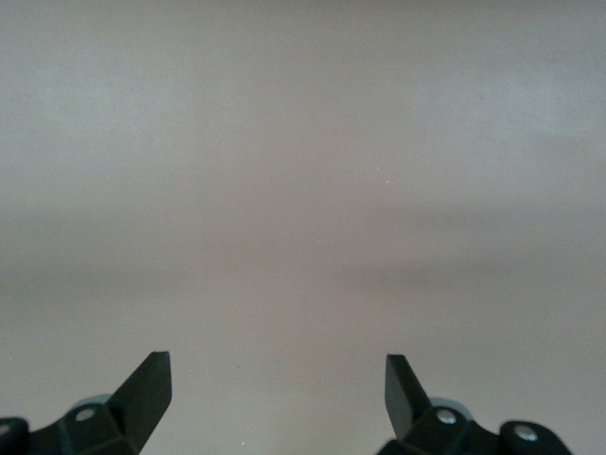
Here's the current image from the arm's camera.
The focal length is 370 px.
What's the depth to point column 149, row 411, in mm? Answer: It's 130 millimeters away.
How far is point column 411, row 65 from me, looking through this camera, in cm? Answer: Approximately 47.3 centimeters.
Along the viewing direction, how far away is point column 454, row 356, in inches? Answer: About 22.3 inches.
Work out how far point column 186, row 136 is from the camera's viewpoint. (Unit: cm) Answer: It's roughly 48.3 centimeters from the lens.
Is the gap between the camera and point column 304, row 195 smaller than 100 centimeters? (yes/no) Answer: Yes
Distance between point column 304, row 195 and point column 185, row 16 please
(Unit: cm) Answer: About 26.9 centimeters.
